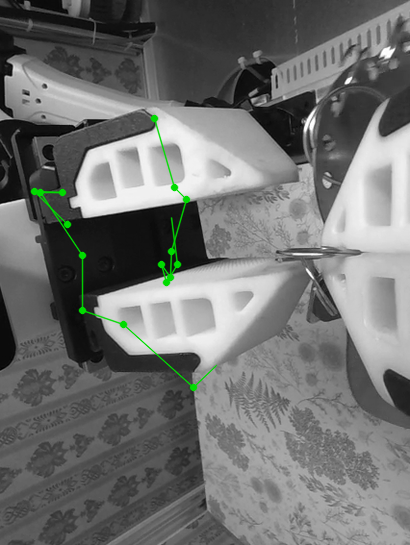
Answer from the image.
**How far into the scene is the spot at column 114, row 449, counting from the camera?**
774 millimetres, roughly.

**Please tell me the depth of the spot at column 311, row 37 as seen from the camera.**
About 441 millimetres.

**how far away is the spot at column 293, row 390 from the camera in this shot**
It's 571 millimetres away.

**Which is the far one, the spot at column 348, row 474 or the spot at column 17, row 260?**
It's the spot at column 348, row 474.

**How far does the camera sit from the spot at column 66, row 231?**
About 133 millimetres from the camera.

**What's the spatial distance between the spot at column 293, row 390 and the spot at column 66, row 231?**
512 millimetres

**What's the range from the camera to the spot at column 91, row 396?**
I'd say 736 millimetres.

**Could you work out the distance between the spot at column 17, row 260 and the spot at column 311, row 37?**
Approximately 459 millimetres.

